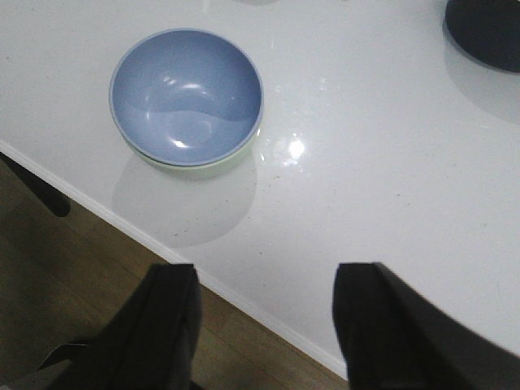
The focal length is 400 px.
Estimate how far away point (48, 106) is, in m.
0.45
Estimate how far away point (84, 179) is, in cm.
40.2
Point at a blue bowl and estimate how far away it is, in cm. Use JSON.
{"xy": [187, 88], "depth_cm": 42.1}
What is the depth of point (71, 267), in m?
1.11
